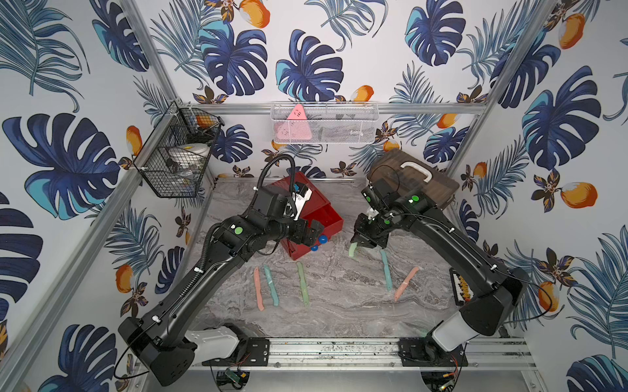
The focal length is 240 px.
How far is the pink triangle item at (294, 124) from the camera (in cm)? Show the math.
Actual size ≈ 11.6 cm
Opposite edges: (294, 107), (294, 140)
Size in pixels = 140 - 107 = 33 px
Depth = focal length × actual size / size in pixels = 240 × 11.6 / 33 = 84.4 cm
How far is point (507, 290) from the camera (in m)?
0.418
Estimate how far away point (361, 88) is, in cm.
90.9
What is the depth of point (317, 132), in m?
0.984
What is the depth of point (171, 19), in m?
0.742
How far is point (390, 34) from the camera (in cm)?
77.4
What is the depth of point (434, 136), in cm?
108.0
